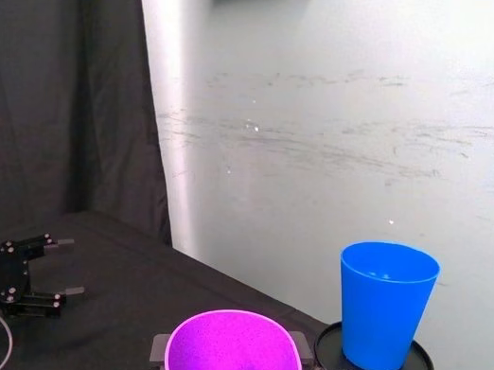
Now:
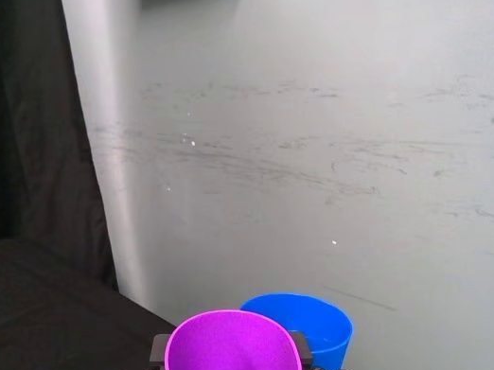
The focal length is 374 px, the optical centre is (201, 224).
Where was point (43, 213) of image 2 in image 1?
[113, 191]
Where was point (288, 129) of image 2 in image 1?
[352, 115]
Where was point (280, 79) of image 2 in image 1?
[347, 69]
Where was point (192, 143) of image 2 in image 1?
[255, 129]
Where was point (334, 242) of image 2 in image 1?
[391, 222]
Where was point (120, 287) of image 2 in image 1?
hidden
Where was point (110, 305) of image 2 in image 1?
[188, 267]
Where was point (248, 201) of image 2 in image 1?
[308, 183]
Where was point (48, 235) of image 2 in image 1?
[116, 211]
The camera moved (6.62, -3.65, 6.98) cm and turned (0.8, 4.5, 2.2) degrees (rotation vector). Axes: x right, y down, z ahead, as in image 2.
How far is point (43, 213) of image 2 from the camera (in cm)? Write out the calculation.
Match in image 1: (113, 191)
Lens distortion: small
Corrected for the turn = (113, 191) rotated by (-0.8, -4.5, -2.2) degrees = (80, 200)
Parallax in x = 80 - 43 = 37 px
Pixels from centre = 80 - 201 = -121 px
Depth = (focal length · move right - pixels from centre · move ahead) / parallax = (374 · 6.62 - (-121) · 6.98) / 37 = (2475.88 - (-844.58)) / 37 = 3320.46 / 37 = 89.7 cm
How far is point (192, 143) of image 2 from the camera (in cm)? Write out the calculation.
Match in image 1: (255, 129)
Lens distortion: small
Corrected for the turn = (255, 129) rotated by (-0.8, -4.5, -2.2) degrees = (222, 134)
Parallax in x = 222 - 192 = 30 px
Pixels from centre = 222 - 201 = 21 px
Depth = (focal length · move right - pixels from centre · move ahead) / parallax = (374 · 6.62 - 21 · 6.98) / 30 = (2475.88 - 146.58) / 30 = 2329.3 / 30 = 77.6 cm
